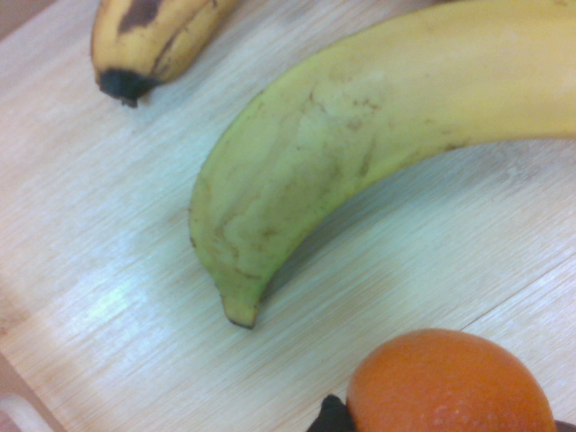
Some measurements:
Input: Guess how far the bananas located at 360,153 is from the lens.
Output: about 5.4 inches
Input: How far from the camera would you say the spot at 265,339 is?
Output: about 7.2 inches
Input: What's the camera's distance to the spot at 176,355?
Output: about 7.2 inches
